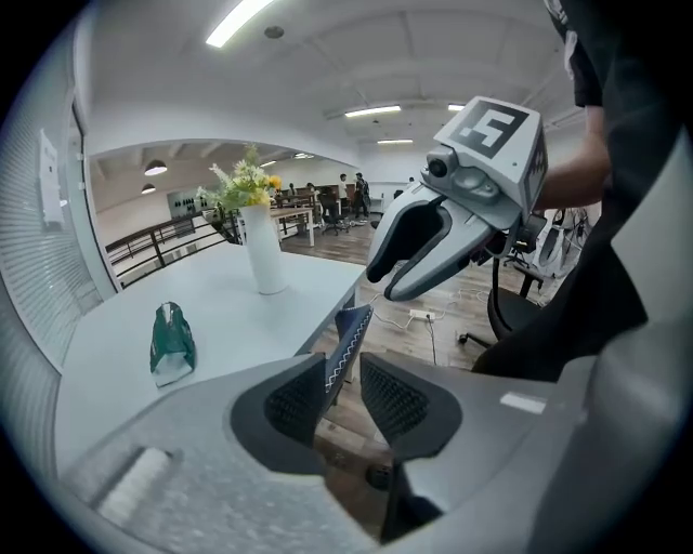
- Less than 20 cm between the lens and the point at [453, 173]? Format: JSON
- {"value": true}
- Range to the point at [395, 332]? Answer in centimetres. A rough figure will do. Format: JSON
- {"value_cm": 123}
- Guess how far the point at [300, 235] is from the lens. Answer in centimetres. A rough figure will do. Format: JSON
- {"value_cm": 387}
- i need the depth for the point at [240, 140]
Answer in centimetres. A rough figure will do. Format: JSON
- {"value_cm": 208}
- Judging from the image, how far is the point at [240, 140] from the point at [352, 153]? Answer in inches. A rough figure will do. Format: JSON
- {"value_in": 163}
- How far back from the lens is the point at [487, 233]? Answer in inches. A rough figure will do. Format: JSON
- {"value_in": 4}
